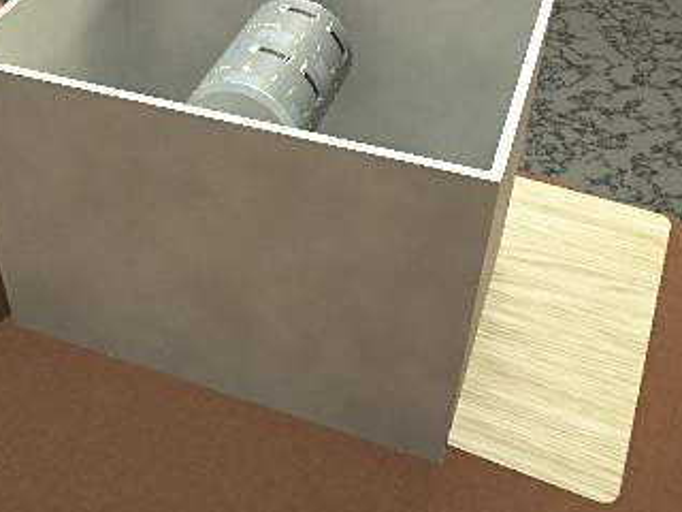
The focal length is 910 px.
As far as I can tell, the can at (280, 67) is 0.51 m from the camera.
The point at (339, 387) appears at a camera distance of 0.55 m.
Checking the point at (531, 146) against the point at (11, 310), the one with less depth is the point at (11, 310).
As far as I can tell, the point at (371, 212) is 0.45 m from the camera.
